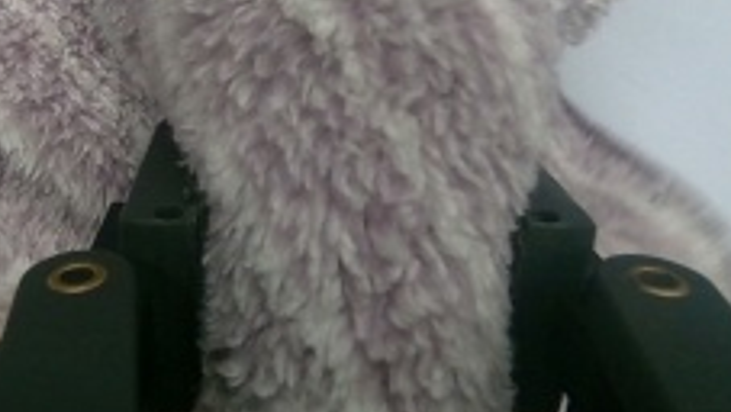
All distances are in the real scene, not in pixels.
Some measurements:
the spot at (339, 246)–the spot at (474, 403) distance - 2 centimetres
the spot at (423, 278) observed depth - 7 centimetres
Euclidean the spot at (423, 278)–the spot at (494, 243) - 1 centimetre
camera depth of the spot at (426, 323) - 7 centimetres
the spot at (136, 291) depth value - 7 centimetres
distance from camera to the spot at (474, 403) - 8 centimetres
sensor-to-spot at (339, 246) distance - 7 centimetres
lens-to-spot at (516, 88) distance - 8 centimetres
